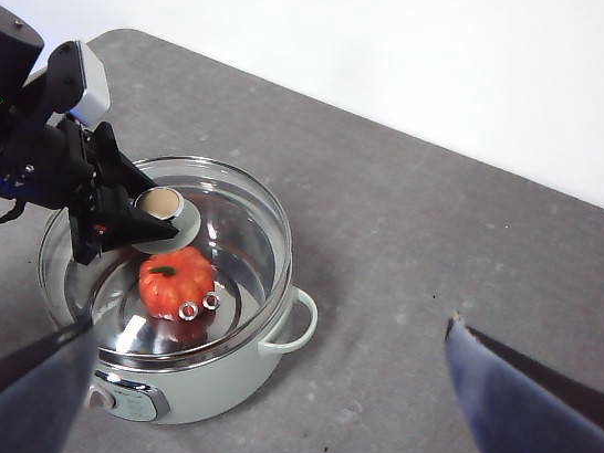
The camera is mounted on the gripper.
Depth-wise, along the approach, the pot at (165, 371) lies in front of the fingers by 228 millimeters.
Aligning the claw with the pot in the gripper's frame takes 88 millimeters to the left and 183 millimeters down.
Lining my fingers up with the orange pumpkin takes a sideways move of 100 millimeters to the left.
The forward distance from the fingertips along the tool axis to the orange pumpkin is 344 millimeters.
